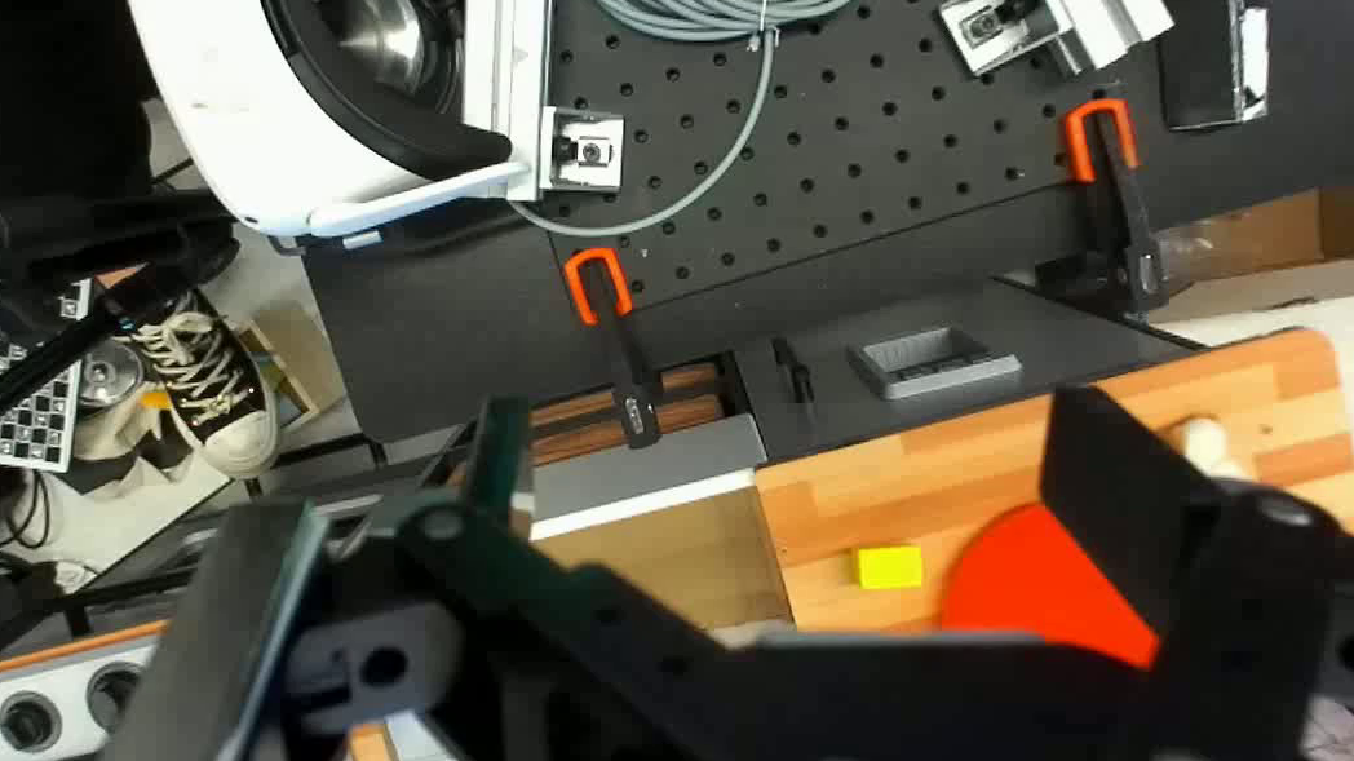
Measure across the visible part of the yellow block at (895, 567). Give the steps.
Actual span: about 4.4 cm
Edges: (858, 570), (923, 565)
Apparent span = sqrt((923 - 858)^2 + (570 - 565)^2) = 65 px
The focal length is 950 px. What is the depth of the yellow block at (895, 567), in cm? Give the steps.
Distance = focal length * actual span / apparent span = 950 * 4.4 / 65 = 64.3 cm
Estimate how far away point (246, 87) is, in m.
0.406
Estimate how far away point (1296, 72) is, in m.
0.506
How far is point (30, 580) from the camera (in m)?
1.414
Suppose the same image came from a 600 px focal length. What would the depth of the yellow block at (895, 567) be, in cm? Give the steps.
Distance = focal length * actual span / apparent span = 600 * 4.4 / 65 = 40.6 cm
